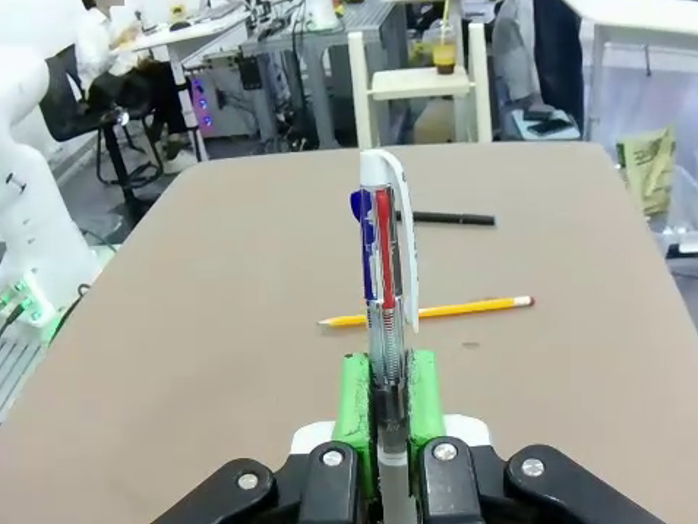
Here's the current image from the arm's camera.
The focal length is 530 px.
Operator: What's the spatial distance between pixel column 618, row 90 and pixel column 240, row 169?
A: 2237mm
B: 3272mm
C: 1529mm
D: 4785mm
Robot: B: 3272mm
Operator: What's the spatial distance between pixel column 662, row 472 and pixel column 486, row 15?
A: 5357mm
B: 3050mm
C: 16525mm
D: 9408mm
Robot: B: 3050mm
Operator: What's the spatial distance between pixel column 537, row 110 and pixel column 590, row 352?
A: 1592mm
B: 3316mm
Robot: A: 1592mm
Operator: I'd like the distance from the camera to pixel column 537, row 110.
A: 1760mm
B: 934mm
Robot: A: 1760mm
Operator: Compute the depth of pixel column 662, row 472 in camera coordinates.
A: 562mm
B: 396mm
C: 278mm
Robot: C: 278mm
